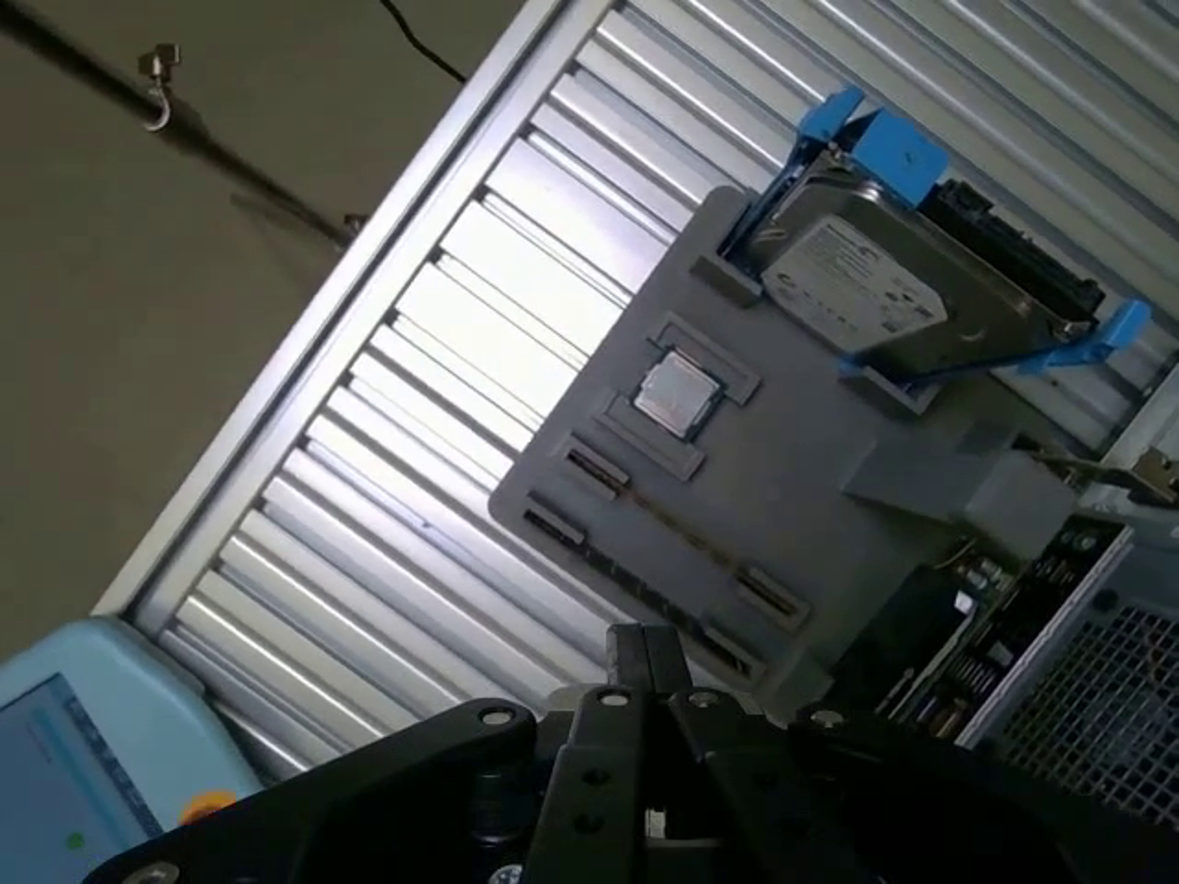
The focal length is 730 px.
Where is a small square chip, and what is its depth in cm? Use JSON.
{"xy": [677, 391], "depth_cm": 35.7}
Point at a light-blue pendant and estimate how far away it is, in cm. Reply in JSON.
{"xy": [74, 756], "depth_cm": 35.4}
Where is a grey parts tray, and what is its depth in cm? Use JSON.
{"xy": [793, 518], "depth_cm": 37.1}
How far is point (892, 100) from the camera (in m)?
0.369
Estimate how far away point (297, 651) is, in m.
0.383
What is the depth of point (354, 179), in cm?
112.7
